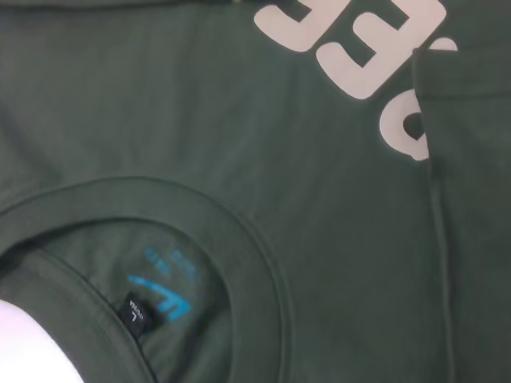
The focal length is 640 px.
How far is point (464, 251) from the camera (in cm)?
25.2
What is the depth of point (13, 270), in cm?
31.3
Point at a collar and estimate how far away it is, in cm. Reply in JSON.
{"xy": [250, 268], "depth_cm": 27.8}
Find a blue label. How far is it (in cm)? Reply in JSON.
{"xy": [179, 307], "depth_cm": 28.3}
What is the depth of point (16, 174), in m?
0.33
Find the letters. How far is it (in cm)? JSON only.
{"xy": [366, 43], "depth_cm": 29.5}
